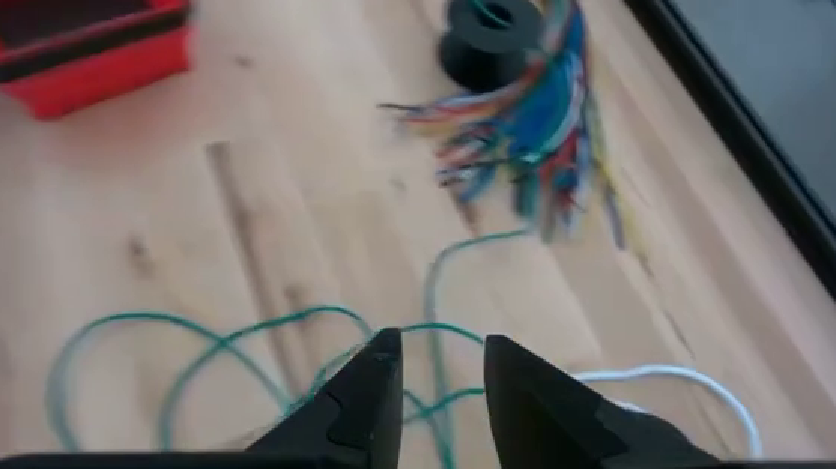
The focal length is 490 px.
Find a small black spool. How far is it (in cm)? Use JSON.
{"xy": [483, 45], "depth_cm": 31.0}
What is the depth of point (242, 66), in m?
0.314
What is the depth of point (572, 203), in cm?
31.0
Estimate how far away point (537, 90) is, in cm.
33.0
